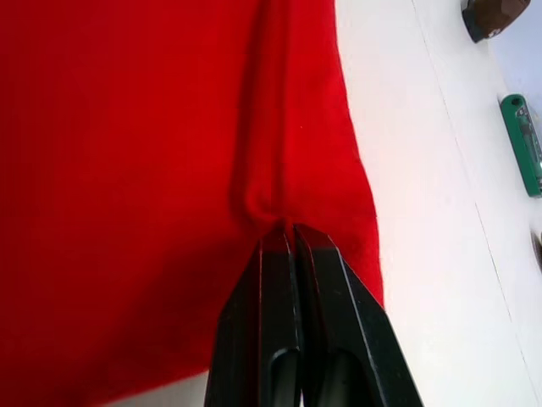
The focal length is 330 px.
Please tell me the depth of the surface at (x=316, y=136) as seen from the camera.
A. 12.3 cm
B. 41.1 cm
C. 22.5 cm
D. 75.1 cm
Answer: A
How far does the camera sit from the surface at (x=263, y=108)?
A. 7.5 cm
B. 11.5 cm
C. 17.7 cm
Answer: B
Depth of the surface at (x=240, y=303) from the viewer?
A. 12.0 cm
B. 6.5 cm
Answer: B
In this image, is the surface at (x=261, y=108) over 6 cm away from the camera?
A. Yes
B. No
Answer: A
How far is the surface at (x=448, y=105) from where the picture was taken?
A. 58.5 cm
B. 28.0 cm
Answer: B
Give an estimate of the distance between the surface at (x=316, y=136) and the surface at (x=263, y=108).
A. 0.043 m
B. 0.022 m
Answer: B
